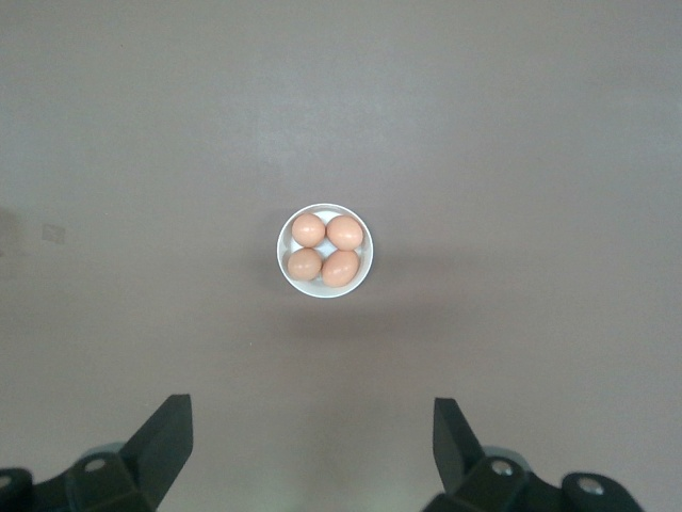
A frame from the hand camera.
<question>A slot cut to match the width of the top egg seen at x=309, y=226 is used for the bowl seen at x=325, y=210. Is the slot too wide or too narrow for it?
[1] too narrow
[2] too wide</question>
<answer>[1]</answer>
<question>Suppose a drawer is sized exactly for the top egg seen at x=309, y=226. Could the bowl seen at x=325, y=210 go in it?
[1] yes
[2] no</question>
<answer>[2]</answer>
